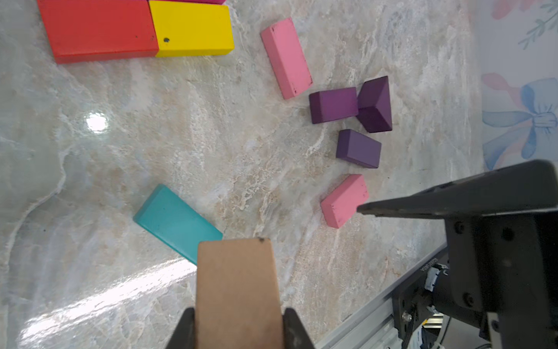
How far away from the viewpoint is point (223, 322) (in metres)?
0.084

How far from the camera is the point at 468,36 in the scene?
0.512 metres

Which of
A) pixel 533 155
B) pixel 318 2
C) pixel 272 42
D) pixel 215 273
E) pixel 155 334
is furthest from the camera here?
pixel 533 155

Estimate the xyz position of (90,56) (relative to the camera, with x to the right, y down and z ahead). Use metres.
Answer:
(-0.113, -0.066, 0.139)

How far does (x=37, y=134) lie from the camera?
132 mm

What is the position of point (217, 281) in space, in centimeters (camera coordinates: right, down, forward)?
(-2.2, 3.6, 9.0)

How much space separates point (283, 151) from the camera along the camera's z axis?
252 millimetres

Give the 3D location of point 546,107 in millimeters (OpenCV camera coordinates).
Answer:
(474, -114, 547)

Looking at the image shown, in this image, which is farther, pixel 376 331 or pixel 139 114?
pixel 376 331

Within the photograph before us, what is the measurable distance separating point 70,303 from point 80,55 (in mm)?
143

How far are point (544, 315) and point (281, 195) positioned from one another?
171 mm

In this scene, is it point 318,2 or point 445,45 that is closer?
point 318,2

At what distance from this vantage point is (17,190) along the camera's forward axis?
0.127 m

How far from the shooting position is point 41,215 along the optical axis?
135 mm

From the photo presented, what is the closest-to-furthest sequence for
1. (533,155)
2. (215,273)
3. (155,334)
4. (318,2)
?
(215,273), (155,334), (318,2), (533,155)

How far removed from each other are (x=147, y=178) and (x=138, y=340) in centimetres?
10.8

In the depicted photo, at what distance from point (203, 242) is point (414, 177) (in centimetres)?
38.7

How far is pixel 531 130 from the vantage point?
0.566m

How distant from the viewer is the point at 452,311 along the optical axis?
402 mm

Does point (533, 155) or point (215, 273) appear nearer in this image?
point (215, 273)

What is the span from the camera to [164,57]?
17.7 centimetres

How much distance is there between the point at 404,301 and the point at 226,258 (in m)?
0.373

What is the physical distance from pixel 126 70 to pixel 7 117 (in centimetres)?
7.1
